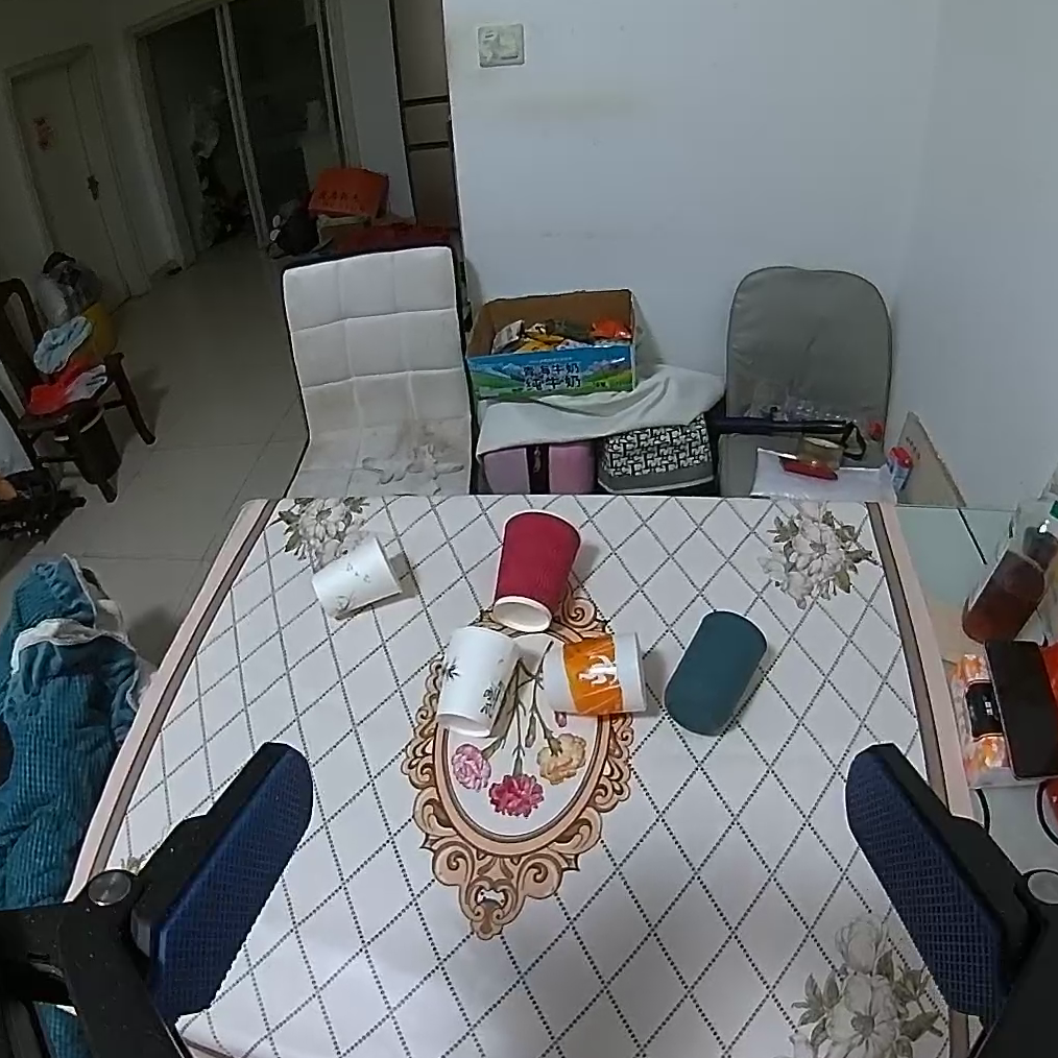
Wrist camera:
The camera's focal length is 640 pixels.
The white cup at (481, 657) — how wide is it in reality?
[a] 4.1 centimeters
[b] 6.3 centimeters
[b]
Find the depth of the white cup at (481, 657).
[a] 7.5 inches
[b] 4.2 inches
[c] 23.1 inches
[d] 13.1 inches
[c]
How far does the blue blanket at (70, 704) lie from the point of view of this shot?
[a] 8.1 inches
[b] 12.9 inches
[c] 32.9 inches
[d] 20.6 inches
[c]
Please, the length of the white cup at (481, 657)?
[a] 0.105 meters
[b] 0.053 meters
[a]
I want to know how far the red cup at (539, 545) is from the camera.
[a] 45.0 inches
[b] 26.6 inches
[b]
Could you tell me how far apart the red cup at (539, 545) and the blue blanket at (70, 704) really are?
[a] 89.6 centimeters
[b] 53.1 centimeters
[a]
